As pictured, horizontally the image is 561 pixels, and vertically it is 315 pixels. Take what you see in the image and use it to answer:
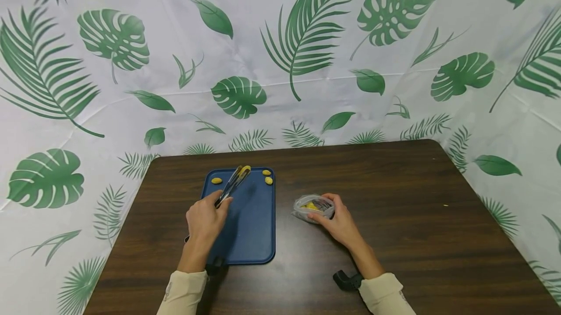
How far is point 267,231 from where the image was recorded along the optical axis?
556 mm

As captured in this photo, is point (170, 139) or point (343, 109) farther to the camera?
point (170, 139)

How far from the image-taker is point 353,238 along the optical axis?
47.1 cm

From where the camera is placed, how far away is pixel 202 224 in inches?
17.15

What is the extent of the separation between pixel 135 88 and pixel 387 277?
0.766m

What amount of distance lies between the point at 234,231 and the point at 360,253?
1.030 ft

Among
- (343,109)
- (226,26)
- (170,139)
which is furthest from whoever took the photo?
(170,139)

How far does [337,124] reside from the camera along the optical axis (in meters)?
0.675

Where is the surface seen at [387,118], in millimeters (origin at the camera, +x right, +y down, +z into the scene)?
(349, -142, 666)

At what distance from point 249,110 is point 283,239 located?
0.411 meters

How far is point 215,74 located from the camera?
527mm

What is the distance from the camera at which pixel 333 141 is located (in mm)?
737

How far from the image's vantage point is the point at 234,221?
58.3cm

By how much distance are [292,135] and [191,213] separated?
0.413 metres

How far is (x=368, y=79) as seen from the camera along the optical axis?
0.552 meters

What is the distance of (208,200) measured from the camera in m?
0.459

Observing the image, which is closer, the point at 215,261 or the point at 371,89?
the point at 215,261

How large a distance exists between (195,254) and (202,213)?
0.085 meters

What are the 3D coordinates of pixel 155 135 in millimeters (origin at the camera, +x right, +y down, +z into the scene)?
(-400, -82, 684)

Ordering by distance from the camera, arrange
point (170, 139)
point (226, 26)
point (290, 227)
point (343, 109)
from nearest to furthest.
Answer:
point (226, 26) < point (290, 227) < point (343, 109) < point (170, 139)

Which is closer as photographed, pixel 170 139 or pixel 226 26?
pixel 226 26

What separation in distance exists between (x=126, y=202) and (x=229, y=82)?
0.515m

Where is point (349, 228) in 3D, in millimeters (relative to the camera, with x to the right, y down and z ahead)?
(165, 180, 483)
